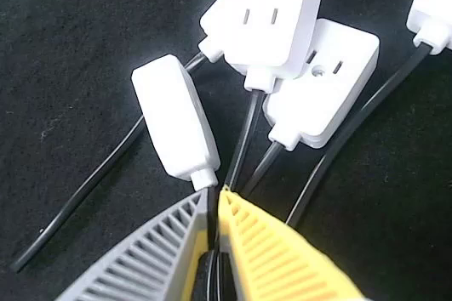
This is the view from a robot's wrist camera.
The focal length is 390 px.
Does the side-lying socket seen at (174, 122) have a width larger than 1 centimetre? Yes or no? yes
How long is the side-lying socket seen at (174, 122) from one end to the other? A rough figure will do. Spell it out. five centimetres
